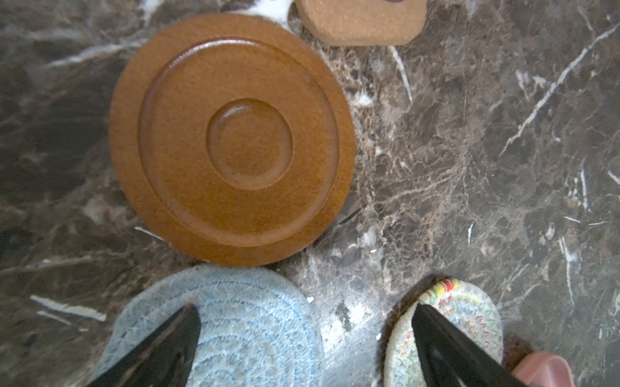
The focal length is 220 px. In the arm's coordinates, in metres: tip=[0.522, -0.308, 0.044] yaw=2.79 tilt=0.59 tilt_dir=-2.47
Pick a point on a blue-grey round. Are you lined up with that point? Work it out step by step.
Blue-grey round: at (235, 328)
Going straight down, the gripper lands at: (293, 300)
Gap right in the picture ≈ -0.029 m
Gap up in the picture ≈ -0.009 m
Picture right, in the arm's axes = (cos(yaw), sin(yaw)) = (cos(2.79), sin(2.79)) = (-0.939, 0.344)
Picture up, in the arm's axes = (-sin(yaw), cos(yaw)) = (-0.344, -0.939)
Move = gap right × picture right + gap up × picture up = -0.029 × (-0.939, 0.344) + (-0.009) × (-0.344, -0.939) = (0.030, -0.002) m
New position = tip + move = (0.522, -0.308) + (0.030, -0.002) = (0.552, -0.310) m
Distance to move = √(0.030² + (-0.002)²) = 0.030 m
Lined up (within 0.02 m)? 0.030 ≥ 0.02, so no
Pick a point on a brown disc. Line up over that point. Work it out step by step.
Brown disc: at (231, 140)
Going straight down, the gripper lands at: (293, 300)
Gap right in the picture ≈ -0.030 m
Gap up in the picture ≈ 0.074 m
Picture right, in the arm's axes = (cos(yaw), sin(yaw)) = (cos(2.79), sin(2.79)) = (-0.939, 0.344)
Picture up, in the arm's axes = (-sin(yaw), cos(yaw)) = (-0.344, -0.939)
Move = gap right × picture right + gap up × picture up = -0.030 × (-0.939, 0.344) + 0.074 × (-0.344, -0.939) = (0.003, -0.080) m
New position = tip + move = (0.522, -0.308) + (0.003, -0.080) = (0.525, -0.388) m
Distance to move = √(0.003² + (-0.080)²) = 0.080 m
Lined up before moving (within 0.02 m)? 0.080 ≥ 0.02, so no
